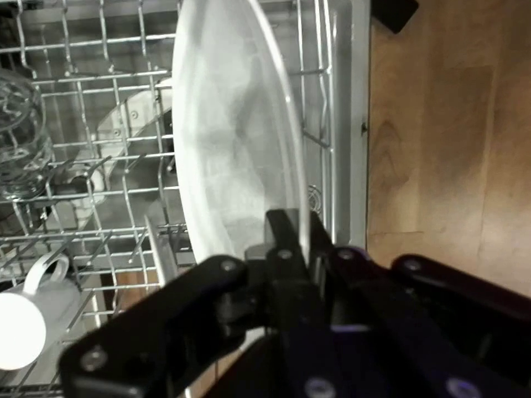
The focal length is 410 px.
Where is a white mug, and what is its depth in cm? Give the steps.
Location: (9, 332)
Edges: (9, 289), (51, 344)
Size in pixels = sqrt((51 - 9)^2 + (344 - 289)^2) = 69 px
Physical size ≈ 7.6 cm
Depth = focal length * physical size / size in pixels = 410 * 7.6 / 69 = 45.2 cm
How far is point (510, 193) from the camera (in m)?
1.049
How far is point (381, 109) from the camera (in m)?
1.009
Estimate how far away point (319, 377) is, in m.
0.071
